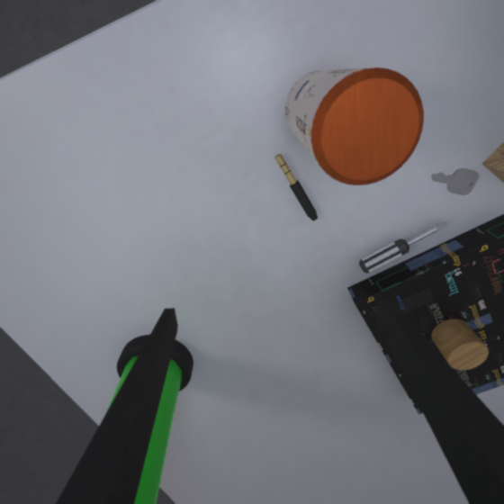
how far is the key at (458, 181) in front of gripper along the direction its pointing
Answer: 16.7 cm
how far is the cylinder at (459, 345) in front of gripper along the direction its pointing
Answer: 10.9 cm
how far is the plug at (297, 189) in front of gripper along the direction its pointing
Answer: 16.2 cm
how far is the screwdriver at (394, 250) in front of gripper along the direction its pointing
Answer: 15.6 cm
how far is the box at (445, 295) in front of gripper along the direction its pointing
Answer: 14.2 cm
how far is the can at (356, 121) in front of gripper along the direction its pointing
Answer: 3.6 cm
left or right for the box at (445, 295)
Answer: right
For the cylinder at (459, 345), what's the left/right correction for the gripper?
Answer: 19.2 cm to the right
